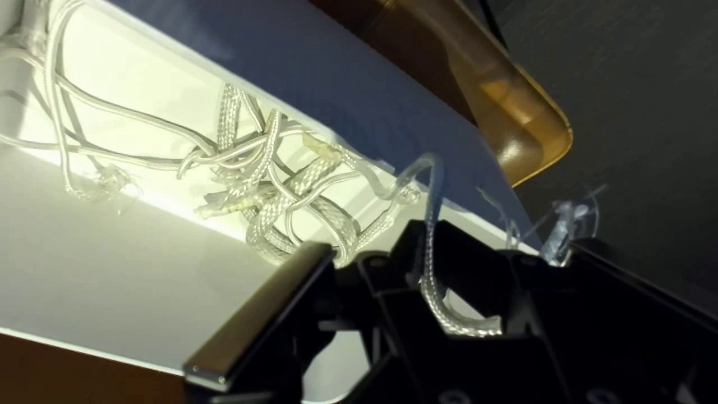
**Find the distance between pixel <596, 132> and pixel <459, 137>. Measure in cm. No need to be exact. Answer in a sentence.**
The 3D distance between pixel <596, 132> and pixel <459, 137> comes to 124cm.

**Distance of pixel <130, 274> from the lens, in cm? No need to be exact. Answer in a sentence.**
Measured from the camera, pixel <130, 274> is 39cm away.

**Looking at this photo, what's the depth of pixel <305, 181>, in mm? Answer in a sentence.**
The distance between the lens and pixel <305, 181> is 393mm.

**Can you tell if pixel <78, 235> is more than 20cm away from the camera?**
Yes

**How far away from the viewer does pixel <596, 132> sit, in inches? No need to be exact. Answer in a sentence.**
From the viewpoint of this photo, pixel <596, 132> is 52in away.

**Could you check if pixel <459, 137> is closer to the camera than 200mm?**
No

